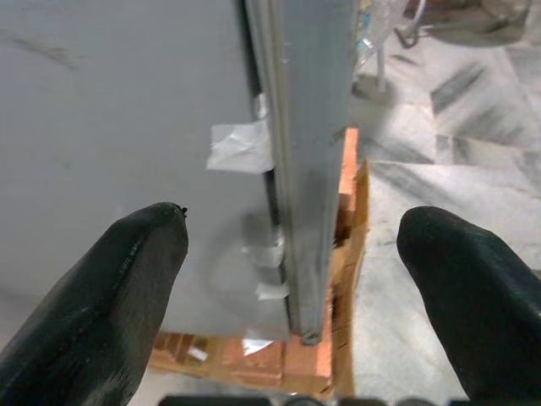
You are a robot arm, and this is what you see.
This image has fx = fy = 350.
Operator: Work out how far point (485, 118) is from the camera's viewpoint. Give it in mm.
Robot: 1097
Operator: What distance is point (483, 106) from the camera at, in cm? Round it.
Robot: 113
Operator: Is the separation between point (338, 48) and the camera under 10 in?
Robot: Yep.
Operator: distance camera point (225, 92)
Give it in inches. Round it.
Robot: 5
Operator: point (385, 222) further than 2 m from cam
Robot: Nope.
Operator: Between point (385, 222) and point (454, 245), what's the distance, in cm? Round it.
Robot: 86
